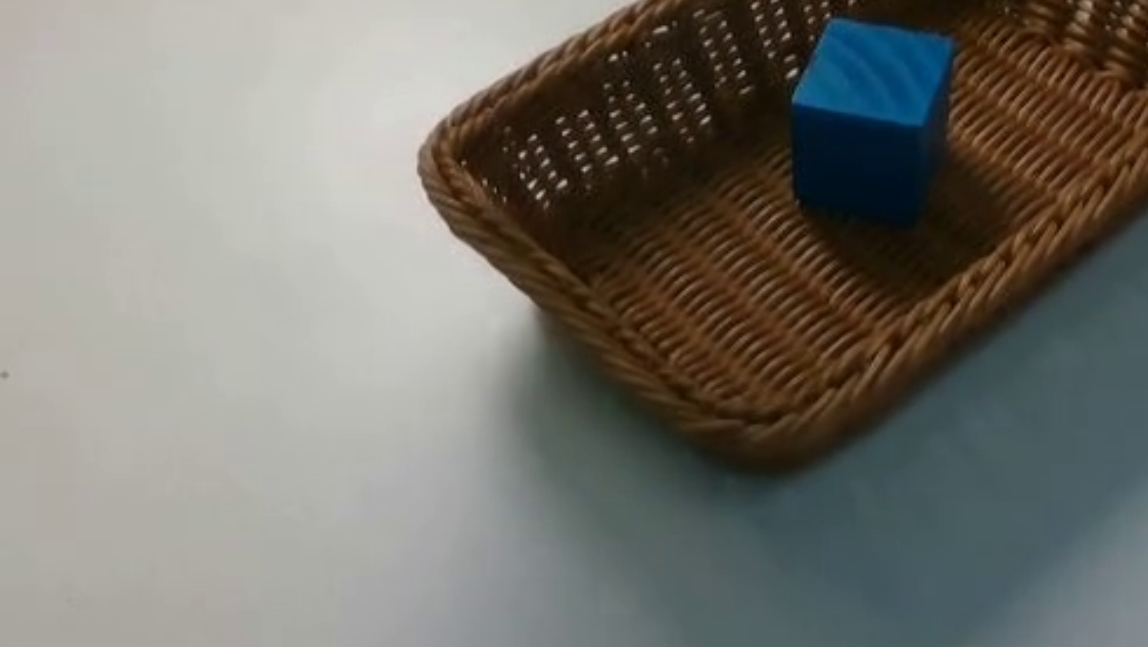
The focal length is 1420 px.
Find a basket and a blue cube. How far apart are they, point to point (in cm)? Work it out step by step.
Basket: at (617, 176), depth ≈ 57.0 cm
Blue cube: at (872, 94), depth ≈ 51.9 cm
Gap across the image ≈ 10.0 cm
Depth gap = 57.0 - 51.9 = 5.1 cm
Distance = √(gap across the image² + depth gap²) = √(10.0² + 5.1²) = 11.2 cm
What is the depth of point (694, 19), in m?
0.56
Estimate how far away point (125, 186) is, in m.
0.60
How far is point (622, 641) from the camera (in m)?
0.46
